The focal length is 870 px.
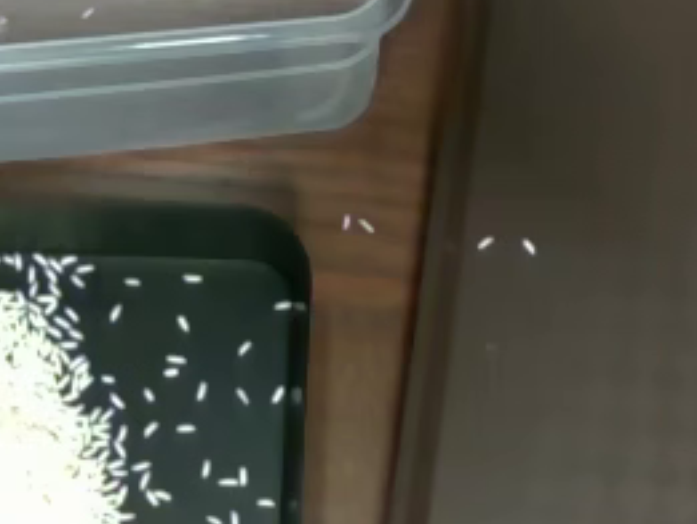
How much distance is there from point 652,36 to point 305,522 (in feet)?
0.779

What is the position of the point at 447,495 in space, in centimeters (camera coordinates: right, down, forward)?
(3.6, 8.4, 31.1)

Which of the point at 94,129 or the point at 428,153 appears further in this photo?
the point at 428,153

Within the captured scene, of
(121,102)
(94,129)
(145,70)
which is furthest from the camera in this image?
(94,129)

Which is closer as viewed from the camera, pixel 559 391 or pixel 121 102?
pixel 121 102

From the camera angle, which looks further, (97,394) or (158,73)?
(97,394)

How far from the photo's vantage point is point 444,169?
0.339 metres

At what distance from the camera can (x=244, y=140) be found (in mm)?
345

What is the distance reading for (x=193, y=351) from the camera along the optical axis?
1.066 ft

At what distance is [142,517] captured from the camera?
31.2 centimetres

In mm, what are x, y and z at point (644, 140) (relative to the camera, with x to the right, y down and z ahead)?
(119, -49, 341)

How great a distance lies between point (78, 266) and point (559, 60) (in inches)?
8.11

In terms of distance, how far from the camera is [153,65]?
259 millimetres

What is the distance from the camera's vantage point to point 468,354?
32.3 cm

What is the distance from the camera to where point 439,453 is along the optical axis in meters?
0.314

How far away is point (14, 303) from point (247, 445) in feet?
0.334

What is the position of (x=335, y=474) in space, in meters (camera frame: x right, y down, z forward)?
(-0.004, 0.076, 0.315)

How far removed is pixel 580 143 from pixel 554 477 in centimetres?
13.0

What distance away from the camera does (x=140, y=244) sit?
13.13 inches

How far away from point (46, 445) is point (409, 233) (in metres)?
0.153

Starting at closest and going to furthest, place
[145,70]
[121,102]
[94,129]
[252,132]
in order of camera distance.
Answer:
1. [145,70]
2. [121,102]
3. [94,129]
4. [252,132]

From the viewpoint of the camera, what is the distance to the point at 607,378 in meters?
0.320
